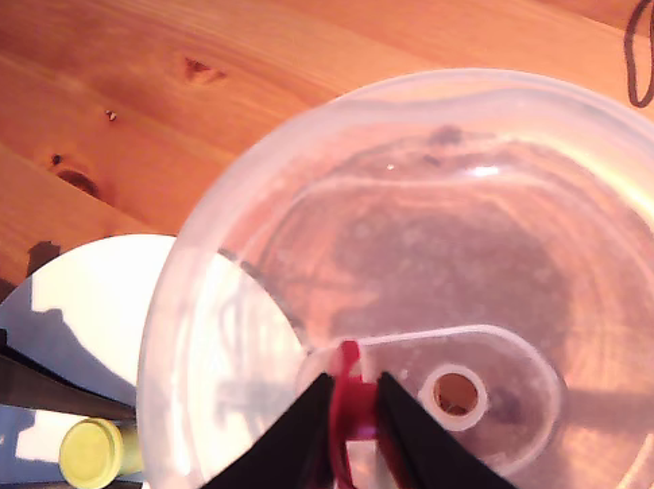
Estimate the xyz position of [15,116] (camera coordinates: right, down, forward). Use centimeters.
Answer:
(-18.8, -7.7, 38.1)

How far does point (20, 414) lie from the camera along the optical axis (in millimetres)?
322

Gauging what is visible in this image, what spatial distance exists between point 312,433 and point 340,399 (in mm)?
16

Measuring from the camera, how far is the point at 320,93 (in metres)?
0.33

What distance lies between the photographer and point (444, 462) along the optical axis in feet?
0.30

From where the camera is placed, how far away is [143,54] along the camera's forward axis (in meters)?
0.36

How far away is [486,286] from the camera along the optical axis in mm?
216

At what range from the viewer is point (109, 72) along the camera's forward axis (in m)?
0.37

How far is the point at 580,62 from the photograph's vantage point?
0.948 ft

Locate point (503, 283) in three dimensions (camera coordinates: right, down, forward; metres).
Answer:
(0.062, 0.014, 0.214)

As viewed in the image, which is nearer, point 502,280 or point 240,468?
point 240,468

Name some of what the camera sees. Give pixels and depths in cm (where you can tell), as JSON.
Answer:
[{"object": "white plate", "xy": [92, 309], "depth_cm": 32.1}, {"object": "green coffee capsule", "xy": [92, 453], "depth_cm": 26.7}, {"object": "plastic dome", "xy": [550, 275]}]

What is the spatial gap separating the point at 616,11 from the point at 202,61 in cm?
21.5

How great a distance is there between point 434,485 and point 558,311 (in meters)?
0.14

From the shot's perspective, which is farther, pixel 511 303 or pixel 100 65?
pixel 100 65

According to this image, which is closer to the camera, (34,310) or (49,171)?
(34,310)

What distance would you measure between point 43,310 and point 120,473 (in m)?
0.10

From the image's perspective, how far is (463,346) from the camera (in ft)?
0.72
